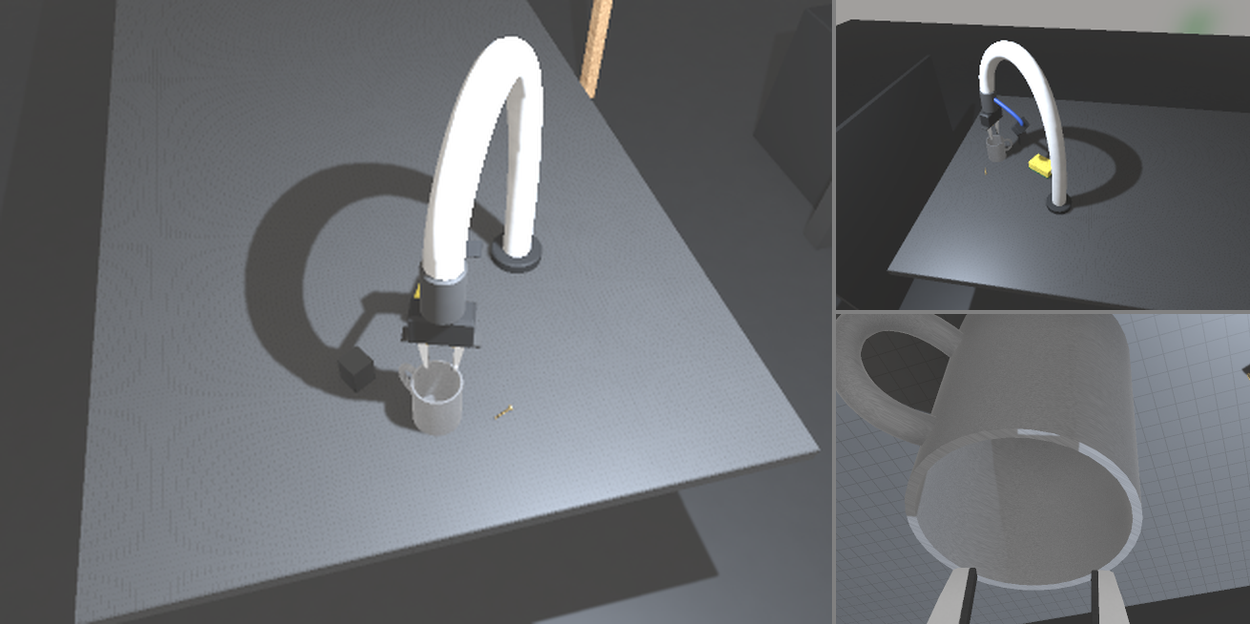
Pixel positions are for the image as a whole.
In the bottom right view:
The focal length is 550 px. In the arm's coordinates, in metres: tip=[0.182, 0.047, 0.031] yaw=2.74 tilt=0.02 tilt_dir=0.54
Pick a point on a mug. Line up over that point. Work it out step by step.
Mug: pixel (1011, 389)
Spot straight below the gripper: (1054, 358)
Error right in the picture ≈ -0.009 m
Error up in the picture ≈ 0.031 m (measured parallel to the ground, though from here the point appears below the landing spot)
Picture right, in the arm's axes = (cos(yaw), sin(yaw)) = (cos(2.74), sin(2.74)) = (-0.920, 0.391)
Picture up, in the arm's axes = (-sin(yaw), cos(yaw)) = (-0.391, -0.920)
Move = error right × picture right + error up × picture up = -0.009 × (-0.920, 0.391) + 0.031 × (-0.391, -0.920) = (-0.004, -0.032) m
New position = tip + move = (0.182, 0.047) + (-0.004, -0.032) = (0.178, 0.015) m
Length of the move = √((-0.004)² + (-0.032)²) = 0.032 m
Lined up to begin with (within 0.02 m)? 0.032 ≥ 0.02, so no
